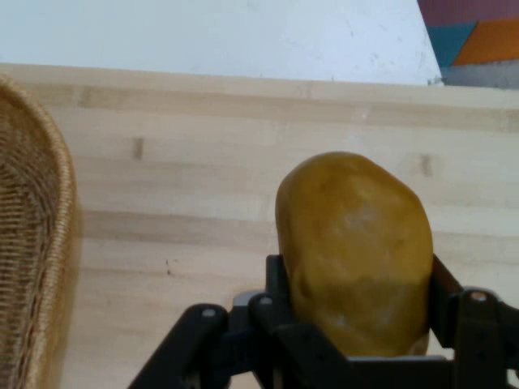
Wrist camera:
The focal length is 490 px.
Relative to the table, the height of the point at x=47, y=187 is 0.8 inches.
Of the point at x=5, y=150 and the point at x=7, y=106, the point at x=5, y=150 is lower.
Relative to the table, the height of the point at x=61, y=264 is 2.9 inches.
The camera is 15.0 inches above the table.
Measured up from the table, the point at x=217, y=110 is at 0.0 inches.
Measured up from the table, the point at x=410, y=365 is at 10.5 inches.
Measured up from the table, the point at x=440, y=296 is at 9.0 inches.
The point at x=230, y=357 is 9.6 inches above the table.
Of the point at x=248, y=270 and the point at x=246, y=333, the point at x=246, y=333 is higher.
